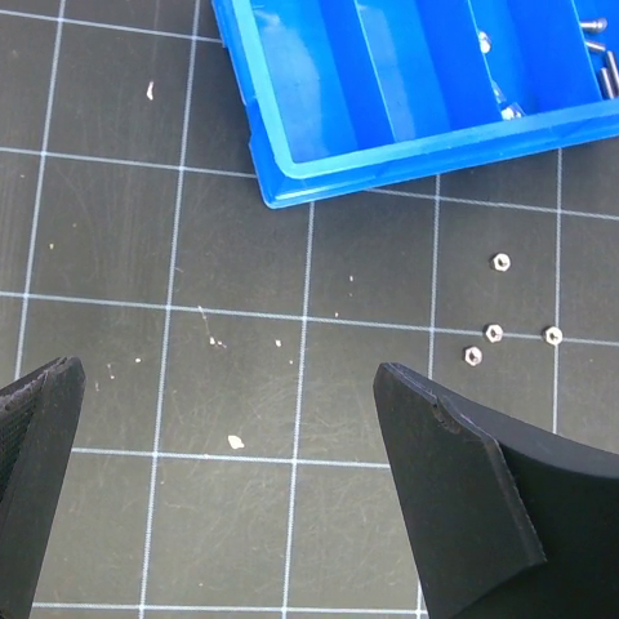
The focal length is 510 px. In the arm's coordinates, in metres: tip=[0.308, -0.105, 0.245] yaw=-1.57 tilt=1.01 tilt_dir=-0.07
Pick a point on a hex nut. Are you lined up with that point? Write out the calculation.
Hex nut: pixel (501, 263)
Spot straight below the gripper: (196, 375)
Offset right in the picture ≈ 0.249 m
Offset up in the picture ≈ 0.090 m
Picture right, in the arm's axes = (cos(yaw), sin(yaw)) = (cos(-1.57), sin(-1.57)) = (0.001, -1.000)
Picture up, in the arm's axes = (-sin(yaw), cos(yaw)) = (1.000, 0.001)
Move = offset right × picture right + offset up × picture up = 0.249 × (0.001, -1.000) + 0.090 × (1.000, 0.001) = (0.090, -0.249) m
Target = tip + move = (0.308, -0.105) + (0.090, -0.249) = (0.398, -0.354) m
Distance to move = √(0.090² + (-0.249)²) = 0.265 m
Lined up (within 0.02 m)? 0.265 ≥ 0.02, so no
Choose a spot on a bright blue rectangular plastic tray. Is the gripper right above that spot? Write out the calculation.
Bright blue rectangular plastic tray: pixel (369, 93)
Spot straight below the gripper: (196, 375)
Offset right in the picture ≈ 0.120 m
Offset up in the picture ≈ 0.201 m
Picture right, in the arm's axes = (cos(yaw), sin(yaw)) = (cos(-1.57), sin(-1.57)) = (0.001, -1.000)
Picture up, in the arm's axes = (-sin(yaw), cos(yaw)) = (1.000, 0.001)
Move = offset right × picture right + offset up × picture up = 0.120 × (0.001, -1.000) + 0.201 × (1.000, 0.001) = (0.201, -0.120) m
Target = tip + move = (0.308, -0.105) + (0.201, -0.120) = (0.509, -0.225) m
Distance to move = √(0.201² + (-0.120)²) = 0.234 m
Lined up (within 0.02 m)? 0.234 ≥ 0.02, so no
